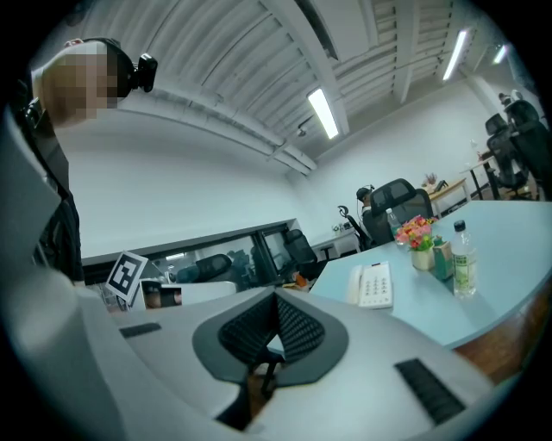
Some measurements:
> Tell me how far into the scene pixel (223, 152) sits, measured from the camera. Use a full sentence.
Looking through the camera, pixel (223, 152) is about 2.06 m away.
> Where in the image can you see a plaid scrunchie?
I can't find the plaid scrunchie in this picture.
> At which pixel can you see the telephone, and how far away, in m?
(373, 285), 0.38 m
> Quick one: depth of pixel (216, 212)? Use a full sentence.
From the look of it, pixel (216, 212) is 1.56 m from the camera.
